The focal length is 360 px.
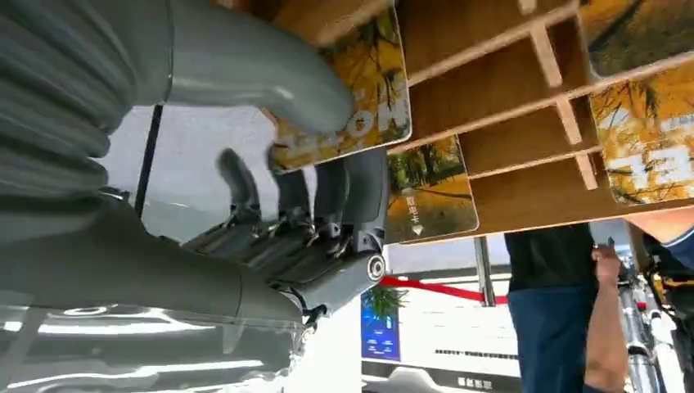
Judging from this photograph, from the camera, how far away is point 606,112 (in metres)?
0.117

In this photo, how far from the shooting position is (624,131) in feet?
0.375

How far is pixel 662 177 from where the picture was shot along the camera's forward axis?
0.111 metres

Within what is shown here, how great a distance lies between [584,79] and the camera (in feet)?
0.339

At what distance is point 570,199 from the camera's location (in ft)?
0.488

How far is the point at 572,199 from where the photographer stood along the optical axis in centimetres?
14.8

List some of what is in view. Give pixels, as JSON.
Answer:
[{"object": "yellow card", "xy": [361, 98]}]

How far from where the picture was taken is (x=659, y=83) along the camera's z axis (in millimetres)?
109

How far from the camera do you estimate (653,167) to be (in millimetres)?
111
